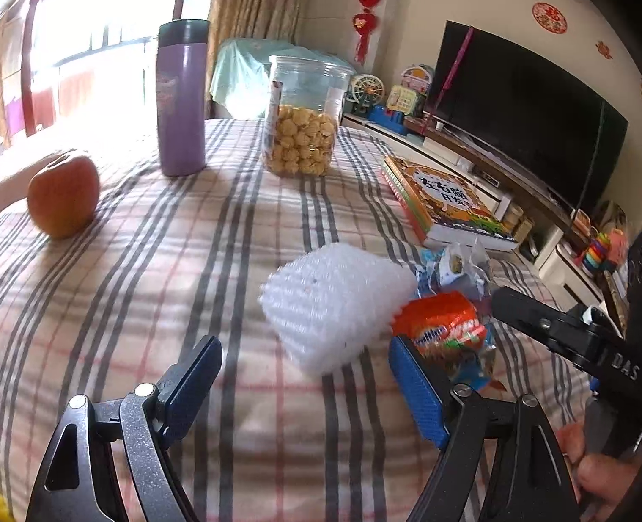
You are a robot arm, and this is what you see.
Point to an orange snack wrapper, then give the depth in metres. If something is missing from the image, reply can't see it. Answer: (440, 325), 0.133 m
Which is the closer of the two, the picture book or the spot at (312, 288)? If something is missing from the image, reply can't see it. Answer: spot at (312, 288)
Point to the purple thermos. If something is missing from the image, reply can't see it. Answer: (182, 100)
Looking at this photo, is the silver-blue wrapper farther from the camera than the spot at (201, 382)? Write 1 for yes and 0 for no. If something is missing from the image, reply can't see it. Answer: 1
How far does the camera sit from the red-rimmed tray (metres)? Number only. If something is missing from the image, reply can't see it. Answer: can't see it
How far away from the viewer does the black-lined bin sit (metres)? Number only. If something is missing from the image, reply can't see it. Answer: can't see it
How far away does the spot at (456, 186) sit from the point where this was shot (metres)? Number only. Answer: 0.356
